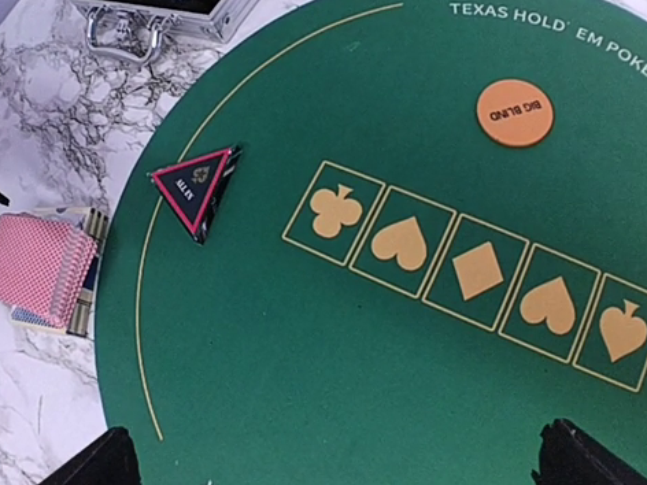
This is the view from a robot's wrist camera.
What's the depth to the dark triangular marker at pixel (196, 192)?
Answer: 11.6 inches
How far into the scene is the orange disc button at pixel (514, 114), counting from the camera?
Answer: 10.6 inches
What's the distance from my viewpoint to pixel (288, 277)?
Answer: 10.8 inches
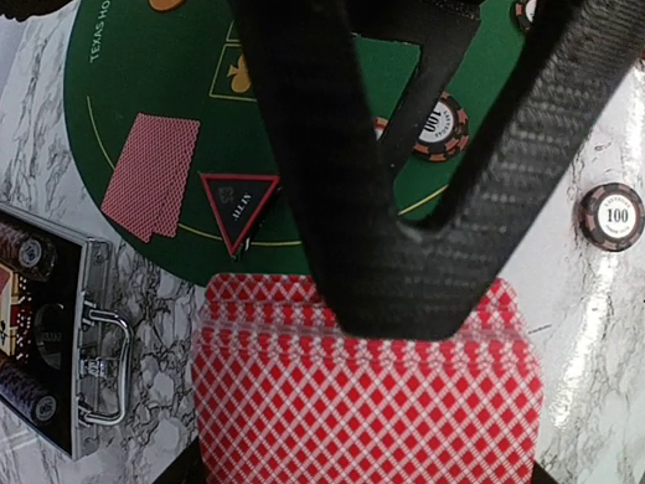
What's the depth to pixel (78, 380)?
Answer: 11.8 inches
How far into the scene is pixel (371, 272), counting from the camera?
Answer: 1.8 inches
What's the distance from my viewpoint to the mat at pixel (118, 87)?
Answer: 12.6 inches
